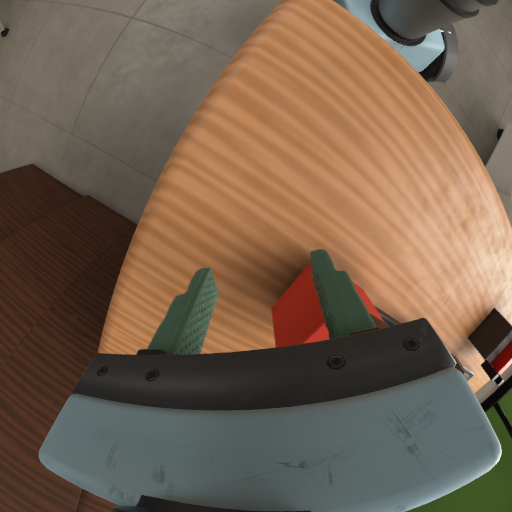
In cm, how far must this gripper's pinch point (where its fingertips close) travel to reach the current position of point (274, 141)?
16.0

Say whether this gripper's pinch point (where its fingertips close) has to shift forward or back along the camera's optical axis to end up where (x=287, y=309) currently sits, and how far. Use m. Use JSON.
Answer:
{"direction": "forward", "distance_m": 0.121}

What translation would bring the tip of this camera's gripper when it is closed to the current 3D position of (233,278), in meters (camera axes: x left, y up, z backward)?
(0.033, -0.018, -0.163)

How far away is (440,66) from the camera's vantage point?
0.499 meters

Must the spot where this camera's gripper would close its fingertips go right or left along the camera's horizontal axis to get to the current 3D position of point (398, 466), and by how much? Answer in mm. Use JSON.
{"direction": "right", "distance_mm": 21}

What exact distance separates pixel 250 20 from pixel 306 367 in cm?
113.8

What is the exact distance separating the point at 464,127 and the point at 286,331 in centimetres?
140.8

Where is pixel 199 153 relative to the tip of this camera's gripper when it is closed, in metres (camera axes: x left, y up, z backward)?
(0.065, 0.121, -0.092)

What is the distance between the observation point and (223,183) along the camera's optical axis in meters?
0.261

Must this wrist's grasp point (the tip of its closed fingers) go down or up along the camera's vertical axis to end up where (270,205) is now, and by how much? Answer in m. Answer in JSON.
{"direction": "up", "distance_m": 0.068}

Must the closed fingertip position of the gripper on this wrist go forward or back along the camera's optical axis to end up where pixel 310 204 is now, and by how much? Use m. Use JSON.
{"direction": "forward", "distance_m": 0.121}

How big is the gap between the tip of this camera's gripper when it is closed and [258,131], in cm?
16.5

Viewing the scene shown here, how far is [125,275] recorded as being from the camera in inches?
12.36

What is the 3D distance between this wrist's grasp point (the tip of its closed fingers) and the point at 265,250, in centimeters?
14.8

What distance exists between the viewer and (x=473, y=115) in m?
0.783

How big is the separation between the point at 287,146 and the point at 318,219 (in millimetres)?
92

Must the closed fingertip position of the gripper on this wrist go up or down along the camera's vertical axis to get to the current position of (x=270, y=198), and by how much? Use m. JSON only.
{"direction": "up", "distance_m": 0.075}

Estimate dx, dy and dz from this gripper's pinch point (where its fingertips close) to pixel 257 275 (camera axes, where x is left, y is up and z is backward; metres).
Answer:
(0.002, -0.014, -0.162)

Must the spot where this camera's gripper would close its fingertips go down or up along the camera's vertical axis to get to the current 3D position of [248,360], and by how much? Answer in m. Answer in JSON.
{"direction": "down", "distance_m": 0.017}

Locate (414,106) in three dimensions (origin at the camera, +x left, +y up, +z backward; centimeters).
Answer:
(-19.2, 18.1, -21.5)
